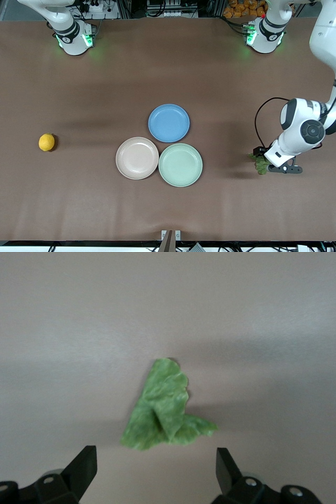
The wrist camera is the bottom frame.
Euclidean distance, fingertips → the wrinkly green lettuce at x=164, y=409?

3 in, roughly.

